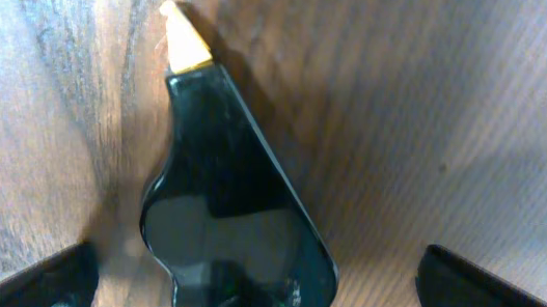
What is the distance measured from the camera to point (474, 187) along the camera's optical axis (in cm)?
11.3

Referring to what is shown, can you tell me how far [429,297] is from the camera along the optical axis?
0.299 feet

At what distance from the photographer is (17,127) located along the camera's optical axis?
0.234 feet

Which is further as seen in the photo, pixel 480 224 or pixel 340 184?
pixel 480 224

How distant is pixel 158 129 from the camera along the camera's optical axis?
0.079 m

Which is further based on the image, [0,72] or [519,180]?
[519,180]

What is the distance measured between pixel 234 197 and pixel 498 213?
0.330 feet

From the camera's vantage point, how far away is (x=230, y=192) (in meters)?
0.076

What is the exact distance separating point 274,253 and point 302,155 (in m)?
0.027

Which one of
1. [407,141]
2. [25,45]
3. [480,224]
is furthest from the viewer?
[480,224]

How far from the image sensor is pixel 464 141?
0.334 ft

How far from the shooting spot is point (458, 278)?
3.09 inches

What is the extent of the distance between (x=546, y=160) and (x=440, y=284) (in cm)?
6.2

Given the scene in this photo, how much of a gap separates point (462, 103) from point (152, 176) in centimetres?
8.5

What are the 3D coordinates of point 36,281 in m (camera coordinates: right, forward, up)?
(-0.050, 0.068, -0.027)

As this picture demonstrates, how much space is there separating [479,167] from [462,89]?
0.031m

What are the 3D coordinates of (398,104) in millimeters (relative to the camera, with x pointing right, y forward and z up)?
(32, 90, 13)

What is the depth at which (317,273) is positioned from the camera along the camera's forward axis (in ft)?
0.310

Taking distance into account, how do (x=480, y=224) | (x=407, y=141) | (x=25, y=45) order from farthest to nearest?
(x=480, y=224) → (x=407, y=141) → (x=25, y=45)

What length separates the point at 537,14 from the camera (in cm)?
8.4

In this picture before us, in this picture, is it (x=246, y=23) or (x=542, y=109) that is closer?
(x=246, y=23)

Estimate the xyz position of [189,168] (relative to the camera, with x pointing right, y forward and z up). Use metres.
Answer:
(-0.018, 0.072, -0.003)

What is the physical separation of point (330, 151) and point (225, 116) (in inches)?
1.43
